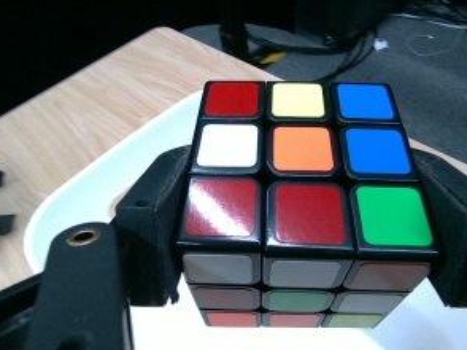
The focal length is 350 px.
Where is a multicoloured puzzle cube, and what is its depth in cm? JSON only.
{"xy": [307, 245], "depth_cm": 7.4}
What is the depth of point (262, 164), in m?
0.09
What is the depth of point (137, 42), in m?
0.61
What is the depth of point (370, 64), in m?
1.52
